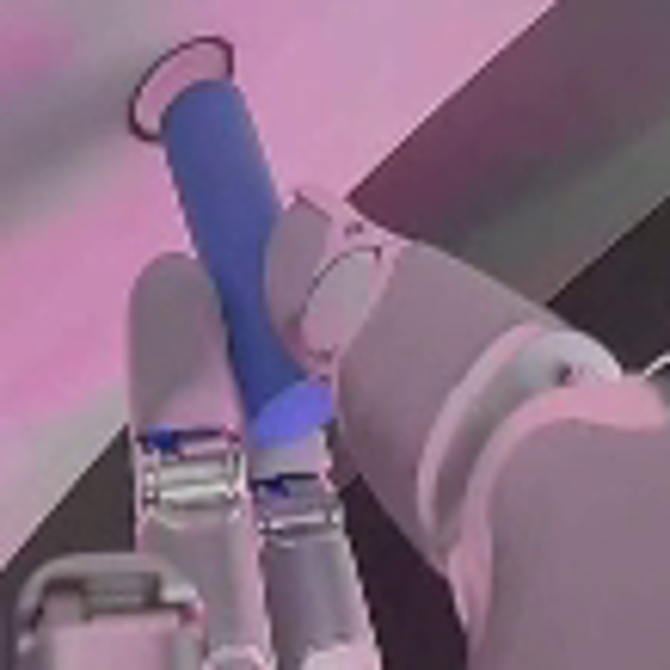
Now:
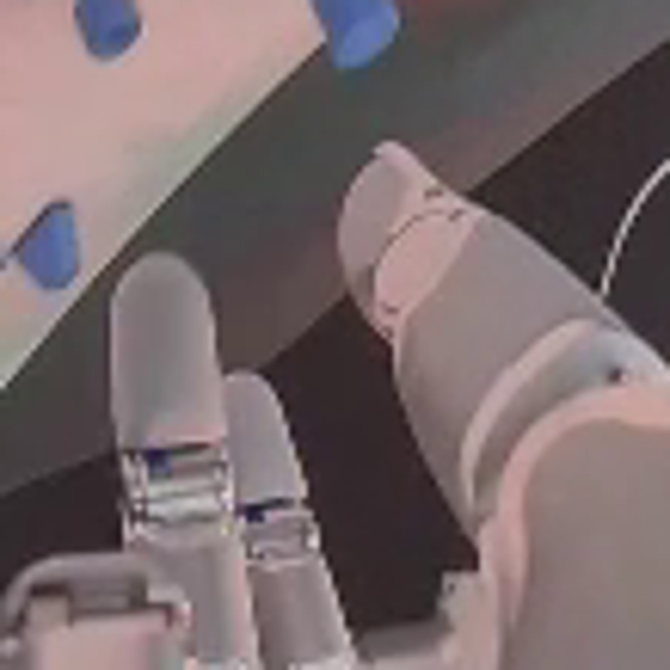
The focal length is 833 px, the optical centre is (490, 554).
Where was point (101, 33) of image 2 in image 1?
out of view
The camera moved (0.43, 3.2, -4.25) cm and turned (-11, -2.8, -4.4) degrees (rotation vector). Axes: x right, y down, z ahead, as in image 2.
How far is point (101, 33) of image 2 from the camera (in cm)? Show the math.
In image 1: out of view, so can't triangulate
Depth ~ 14.3 cm
